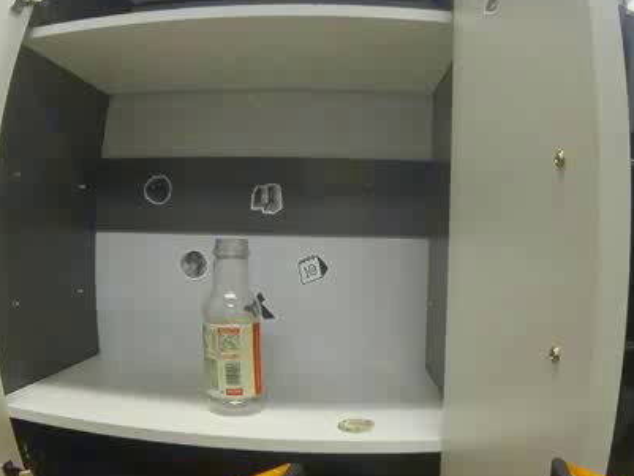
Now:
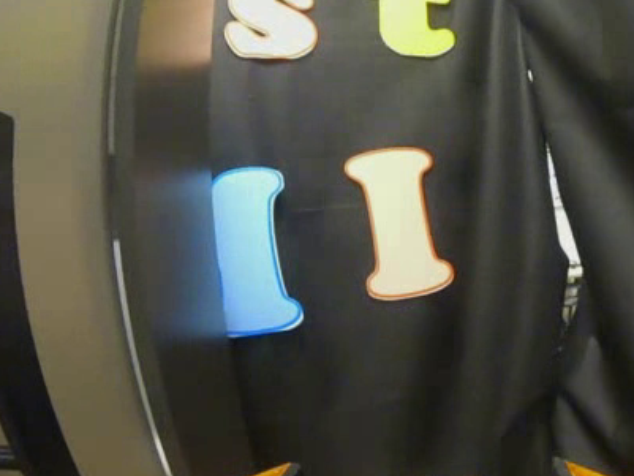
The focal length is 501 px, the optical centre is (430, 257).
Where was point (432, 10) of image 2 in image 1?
hidden
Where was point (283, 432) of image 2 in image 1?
hidden
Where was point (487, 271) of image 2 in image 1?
hidden
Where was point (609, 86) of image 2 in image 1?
out of view
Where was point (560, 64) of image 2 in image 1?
out of view
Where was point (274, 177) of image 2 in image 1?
hidden
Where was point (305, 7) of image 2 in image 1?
hidden
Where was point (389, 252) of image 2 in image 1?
hidden
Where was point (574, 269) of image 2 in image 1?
out of view
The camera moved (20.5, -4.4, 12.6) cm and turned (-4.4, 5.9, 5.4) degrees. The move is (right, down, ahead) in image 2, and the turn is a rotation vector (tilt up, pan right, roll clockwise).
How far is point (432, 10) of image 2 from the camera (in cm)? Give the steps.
Match in image 1: hidden, so can't triangulate
Estimated depth ≈ 101.6 cm
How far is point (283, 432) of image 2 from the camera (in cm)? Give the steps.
Match in image 1: hidden, so can't triangulate
Estimated depth ≈ 83.7 cm
